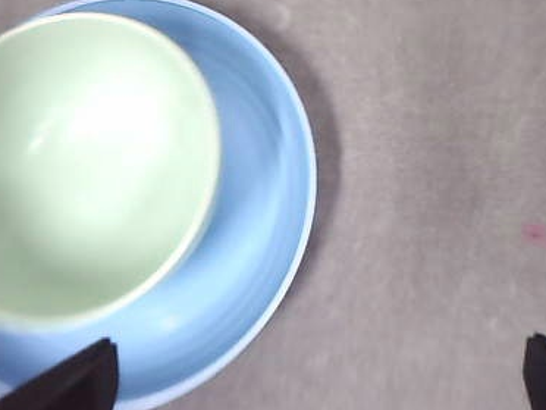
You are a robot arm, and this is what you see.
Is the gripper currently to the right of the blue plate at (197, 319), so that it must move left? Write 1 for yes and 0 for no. 1
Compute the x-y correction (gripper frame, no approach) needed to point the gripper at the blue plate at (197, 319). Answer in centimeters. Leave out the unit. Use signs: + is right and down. -5.9, 9.4
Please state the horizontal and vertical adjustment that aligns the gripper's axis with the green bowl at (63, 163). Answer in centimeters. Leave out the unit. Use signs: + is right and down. -13.4, 3.5
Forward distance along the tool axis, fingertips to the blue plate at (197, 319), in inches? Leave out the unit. 6.6
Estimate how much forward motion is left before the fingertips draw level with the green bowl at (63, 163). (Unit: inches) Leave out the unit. 8.8
